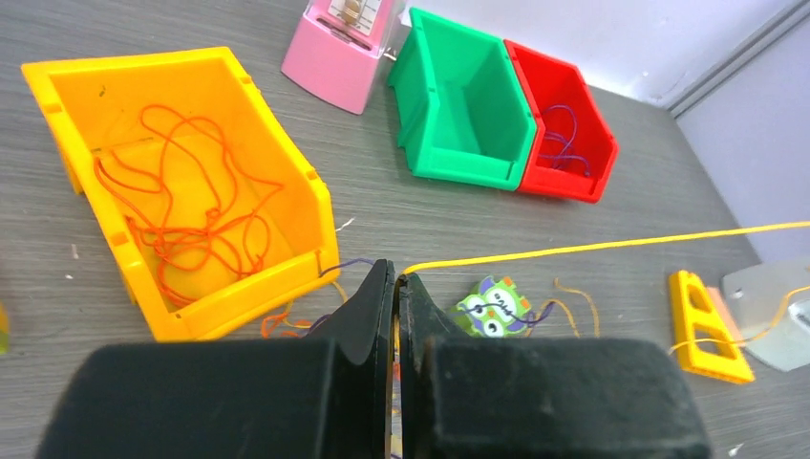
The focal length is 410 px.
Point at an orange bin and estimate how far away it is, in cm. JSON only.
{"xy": [117, 102], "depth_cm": 26.7}
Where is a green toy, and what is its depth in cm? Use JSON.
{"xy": [490, 315], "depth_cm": 34.8}
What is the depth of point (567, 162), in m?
0.514
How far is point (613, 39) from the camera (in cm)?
66.4
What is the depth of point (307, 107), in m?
0.407
